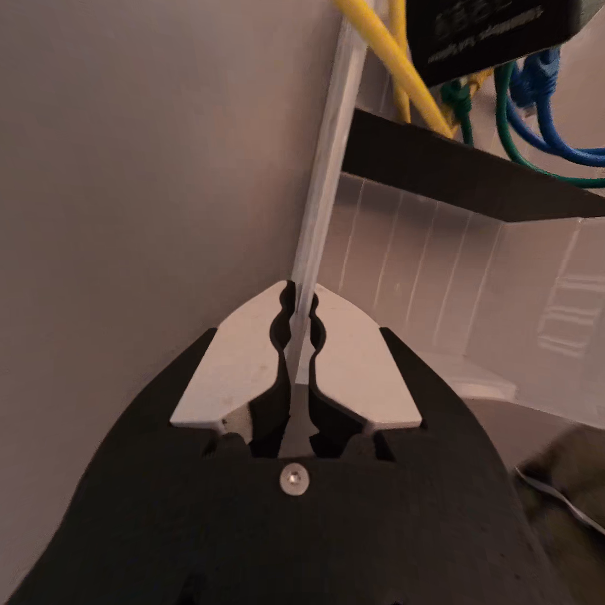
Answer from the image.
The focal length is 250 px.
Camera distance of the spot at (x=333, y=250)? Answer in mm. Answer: Approximately 203 mm
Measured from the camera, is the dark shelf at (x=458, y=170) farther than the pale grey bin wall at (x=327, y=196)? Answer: Yes
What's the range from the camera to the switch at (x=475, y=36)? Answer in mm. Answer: Approximately 126 mm
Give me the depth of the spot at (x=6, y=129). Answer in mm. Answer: Approximately 149 mm
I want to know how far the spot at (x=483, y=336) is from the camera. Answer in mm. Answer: Approximately 250 mm
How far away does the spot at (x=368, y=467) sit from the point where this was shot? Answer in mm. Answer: Approximately 52 mm
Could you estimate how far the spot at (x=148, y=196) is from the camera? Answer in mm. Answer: Approximately 170 mm
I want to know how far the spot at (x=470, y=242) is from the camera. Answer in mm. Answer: Approximately 227 mm
